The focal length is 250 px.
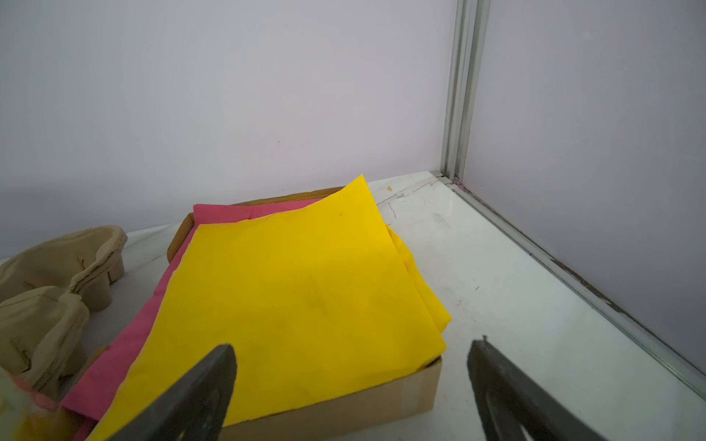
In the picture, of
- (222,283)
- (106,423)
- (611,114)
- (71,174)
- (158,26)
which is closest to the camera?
(106,423)

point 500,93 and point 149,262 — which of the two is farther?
point 500,93

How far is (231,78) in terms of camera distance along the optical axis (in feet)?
1.103

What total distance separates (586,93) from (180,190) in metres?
0.532

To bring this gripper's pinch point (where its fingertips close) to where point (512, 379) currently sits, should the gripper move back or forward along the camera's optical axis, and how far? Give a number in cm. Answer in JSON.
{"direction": "back", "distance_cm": 2.3}

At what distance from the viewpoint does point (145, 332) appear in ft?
0.596

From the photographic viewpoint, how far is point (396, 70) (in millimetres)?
382

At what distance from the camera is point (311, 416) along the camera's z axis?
0.451 feet

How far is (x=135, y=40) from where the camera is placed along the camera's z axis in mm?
295

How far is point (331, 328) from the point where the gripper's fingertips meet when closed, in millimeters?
76

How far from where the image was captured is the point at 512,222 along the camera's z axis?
37.7 cm

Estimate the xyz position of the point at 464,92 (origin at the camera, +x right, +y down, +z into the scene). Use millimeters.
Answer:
(184, -179, 393)

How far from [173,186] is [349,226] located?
31.2cm

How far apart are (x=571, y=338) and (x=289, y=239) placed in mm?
248

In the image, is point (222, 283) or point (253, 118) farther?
point (253, 118)

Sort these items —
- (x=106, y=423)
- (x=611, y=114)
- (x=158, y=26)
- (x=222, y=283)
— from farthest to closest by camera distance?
(x=158, y=26) → (x=611, y=114) → (x=222, y=283) → (x=106, y=423)

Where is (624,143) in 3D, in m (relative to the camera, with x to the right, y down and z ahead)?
(0.256, -0.060, 0.229)

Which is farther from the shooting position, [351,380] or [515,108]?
[515,108]

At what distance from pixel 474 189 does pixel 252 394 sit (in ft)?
1.440

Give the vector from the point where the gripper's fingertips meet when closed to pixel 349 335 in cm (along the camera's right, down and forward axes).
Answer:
(0.1, 2.3, 6.6)

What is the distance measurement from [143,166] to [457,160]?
0.513 meters

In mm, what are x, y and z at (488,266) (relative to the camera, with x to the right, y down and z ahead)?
(145, 52, 258)

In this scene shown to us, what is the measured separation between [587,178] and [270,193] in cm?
42.4

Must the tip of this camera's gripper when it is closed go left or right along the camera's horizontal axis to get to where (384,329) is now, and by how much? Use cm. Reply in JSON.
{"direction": "right", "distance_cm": 2.3}

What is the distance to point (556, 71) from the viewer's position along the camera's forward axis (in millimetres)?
274

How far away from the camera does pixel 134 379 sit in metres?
0.152

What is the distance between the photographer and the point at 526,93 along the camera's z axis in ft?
1.029
